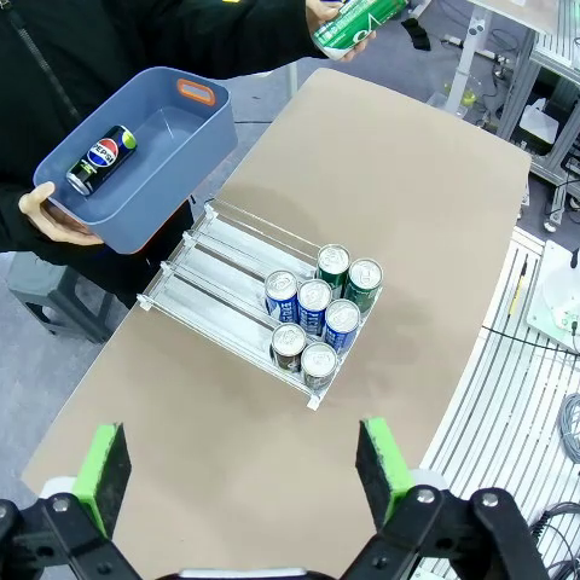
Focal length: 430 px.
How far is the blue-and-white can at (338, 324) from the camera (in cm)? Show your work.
Physical span: about 4.8 cm
Edge pixels: (325, 322), (357, 329)
Span in pixels = sqrt((357 - 325)^2 + (329 - 322)^2) = 33 px
Distance = focal length * physical span / span in pixels = 430 * 4.8 / 33 = 62.5 cm
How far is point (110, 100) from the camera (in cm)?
62.0
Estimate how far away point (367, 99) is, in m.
0.958
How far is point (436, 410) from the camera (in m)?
0.678
